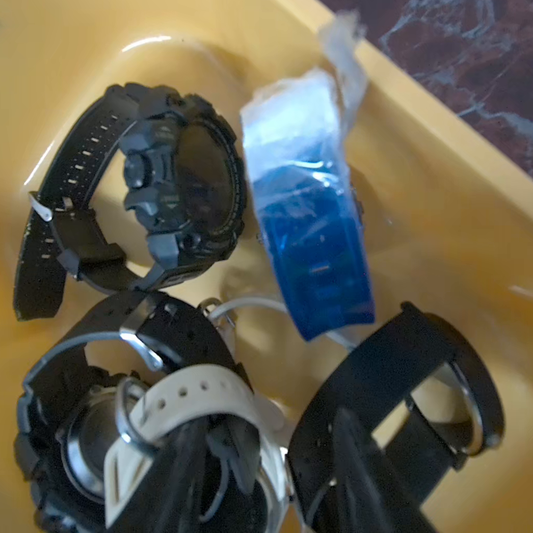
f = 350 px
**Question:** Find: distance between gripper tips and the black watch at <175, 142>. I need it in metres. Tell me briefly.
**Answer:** The black watch at <175, 142> is located 0.079 metres from the end effector's fingertips.

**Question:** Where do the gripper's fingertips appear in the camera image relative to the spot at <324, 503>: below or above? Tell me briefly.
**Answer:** In the camera image, the gripper's fingertips are above the spot at <324, 503>.

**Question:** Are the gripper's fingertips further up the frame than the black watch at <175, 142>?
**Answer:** No.

